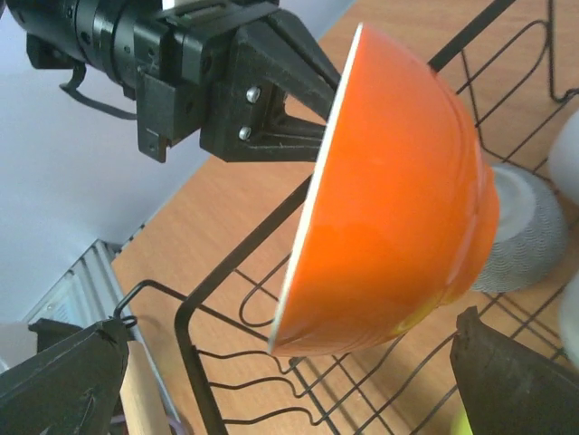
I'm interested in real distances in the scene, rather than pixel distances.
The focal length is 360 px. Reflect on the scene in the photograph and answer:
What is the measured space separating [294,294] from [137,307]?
0.50 m

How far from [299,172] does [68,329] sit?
330 mm

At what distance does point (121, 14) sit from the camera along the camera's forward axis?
162mm

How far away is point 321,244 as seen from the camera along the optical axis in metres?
0.08

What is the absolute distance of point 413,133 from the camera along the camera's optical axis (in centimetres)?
8.6

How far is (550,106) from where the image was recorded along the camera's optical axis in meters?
0.37

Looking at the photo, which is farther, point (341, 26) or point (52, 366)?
point (341, 26)

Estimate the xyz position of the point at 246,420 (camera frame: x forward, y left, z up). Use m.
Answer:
(0.354, 0.040, -0.206)

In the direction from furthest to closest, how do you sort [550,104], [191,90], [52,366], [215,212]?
[215,212] → [550,104] → [191,90] → [52,366]

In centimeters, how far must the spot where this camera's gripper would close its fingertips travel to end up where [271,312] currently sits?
32.0

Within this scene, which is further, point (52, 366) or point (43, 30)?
point (43, 30)

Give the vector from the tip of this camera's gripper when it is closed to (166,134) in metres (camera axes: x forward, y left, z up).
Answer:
(0.062, 0.054, 0.069)

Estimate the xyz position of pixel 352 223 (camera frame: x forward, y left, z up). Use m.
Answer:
(0.079, -0.015, -0.002)

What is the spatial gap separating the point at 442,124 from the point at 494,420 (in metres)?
0.07

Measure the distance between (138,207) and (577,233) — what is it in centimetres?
65.4

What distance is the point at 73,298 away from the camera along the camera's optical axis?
0.60 meters

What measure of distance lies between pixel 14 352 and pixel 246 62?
13.27 inches

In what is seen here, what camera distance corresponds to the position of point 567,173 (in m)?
0.28

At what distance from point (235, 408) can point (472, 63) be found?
19.41 inches

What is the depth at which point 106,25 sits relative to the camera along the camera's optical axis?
165 millimetres

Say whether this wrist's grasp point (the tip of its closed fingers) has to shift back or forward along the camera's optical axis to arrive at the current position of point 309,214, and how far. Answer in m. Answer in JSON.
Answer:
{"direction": "back", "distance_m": 0.018}

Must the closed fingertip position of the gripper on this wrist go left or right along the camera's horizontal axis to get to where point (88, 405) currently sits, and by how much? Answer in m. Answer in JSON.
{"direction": "left", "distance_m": 0.046}

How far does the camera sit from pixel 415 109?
8.9 cm

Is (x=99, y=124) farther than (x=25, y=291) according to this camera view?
No

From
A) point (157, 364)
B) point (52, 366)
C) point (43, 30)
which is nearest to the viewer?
point (52, 366)

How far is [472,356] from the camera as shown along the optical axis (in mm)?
84

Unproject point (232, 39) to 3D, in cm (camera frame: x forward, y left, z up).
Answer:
(14.3, 2.2, 7.1)
